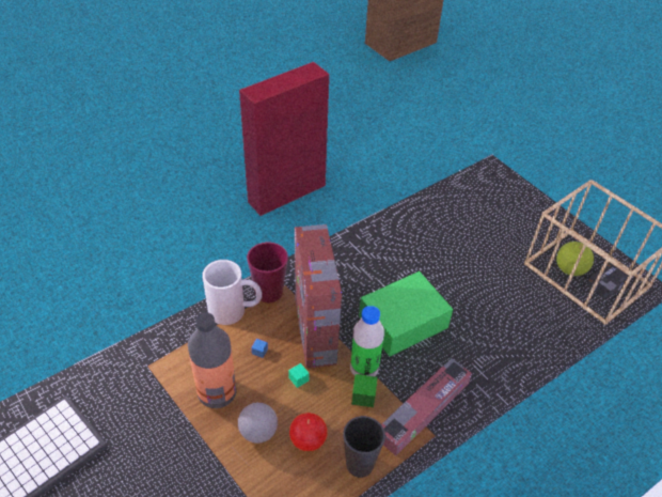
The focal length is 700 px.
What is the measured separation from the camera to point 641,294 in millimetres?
1438

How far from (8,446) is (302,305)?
0.546 meters

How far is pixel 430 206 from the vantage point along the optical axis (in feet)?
5.261

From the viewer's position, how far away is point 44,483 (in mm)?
1111

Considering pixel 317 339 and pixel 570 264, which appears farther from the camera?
pixel 570 264

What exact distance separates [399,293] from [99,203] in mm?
1735

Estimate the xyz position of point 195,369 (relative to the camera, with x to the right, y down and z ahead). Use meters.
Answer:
(-0.223, 0.199, 1.153)

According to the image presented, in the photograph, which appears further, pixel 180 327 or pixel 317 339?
pixel 180 327

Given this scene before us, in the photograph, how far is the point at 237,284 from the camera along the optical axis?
129.5 centimetres

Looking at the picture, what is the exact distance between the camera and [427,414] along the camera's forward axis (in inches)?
47.10

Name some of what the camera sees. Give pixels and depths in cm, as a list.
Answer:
- box (609, 280): 142.9 cm
- ball (257, 422): 114.5 cm
- keyboard (0, 481): 110.7 cm

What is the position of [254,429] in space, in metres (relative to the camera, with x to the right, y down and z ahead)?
(-0.125, 0.296, 1.144)

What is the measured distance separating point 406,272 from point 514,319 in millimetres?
235

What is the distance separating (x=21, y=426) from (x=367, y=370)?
23.79 inches

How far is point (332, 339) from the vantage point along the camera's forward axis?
123.9cm

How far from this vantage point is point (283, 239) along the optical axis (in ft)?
8.597

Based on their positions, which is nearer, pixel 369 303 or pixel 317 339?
pixel 317 339

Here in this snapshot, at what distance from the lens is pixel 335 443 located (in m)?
1.193
